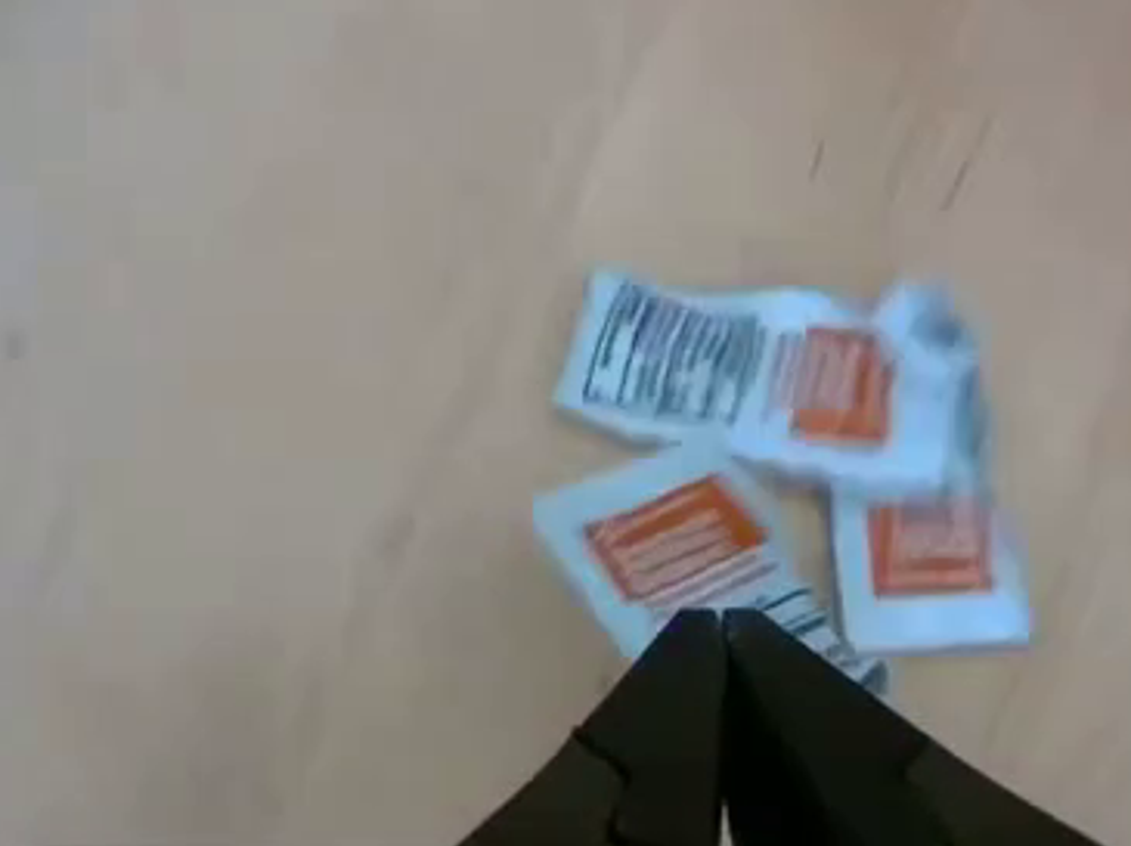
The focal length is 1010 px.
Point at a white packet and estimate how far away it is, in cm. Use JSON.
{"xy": [773, 373], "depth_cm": 16.0}
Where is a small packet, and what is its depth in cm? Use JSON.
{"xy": [931, 568], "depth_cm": 16.1}
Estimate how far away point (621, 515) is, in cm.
15.5
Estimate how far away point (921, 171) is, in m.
0.17
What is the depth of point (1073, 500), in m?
0.17
